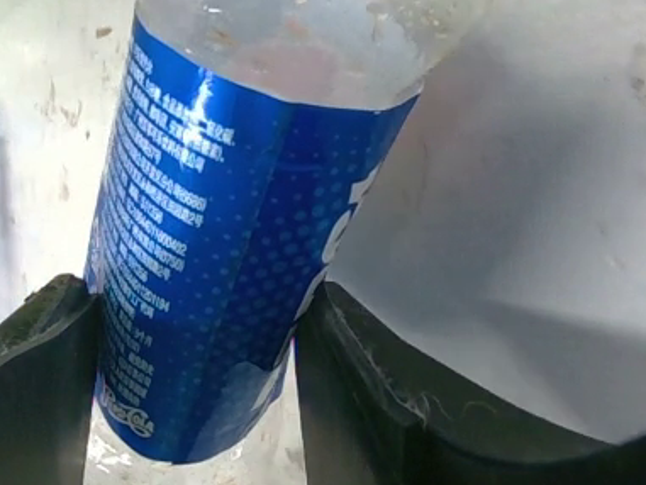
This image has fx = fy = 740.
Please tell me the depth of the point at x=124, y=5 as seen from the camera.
It's roughly 25.4 cm from the lens.

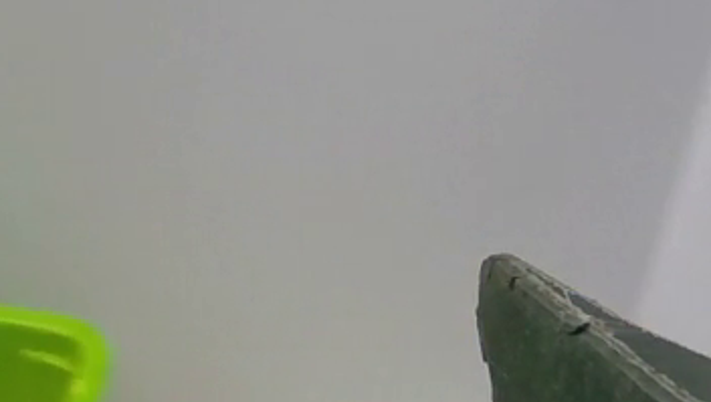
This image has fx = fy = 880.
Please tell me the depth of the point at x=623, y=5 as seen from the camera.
It's roughly 81.1 cm from the lens.

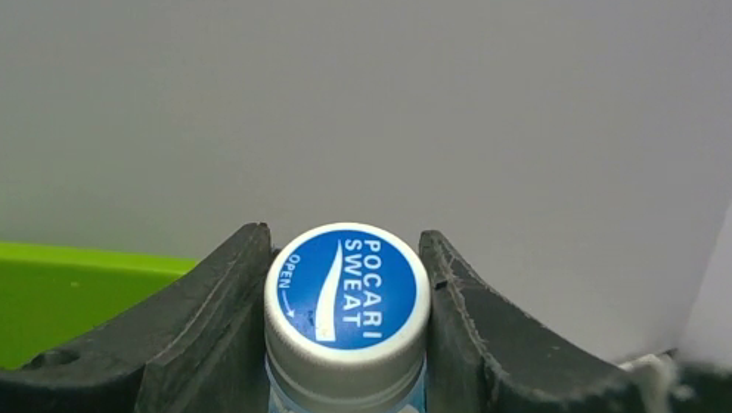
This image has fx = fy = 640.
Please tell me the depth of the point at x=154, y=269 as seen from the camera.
It's roughly 42.1 cm from the lens.

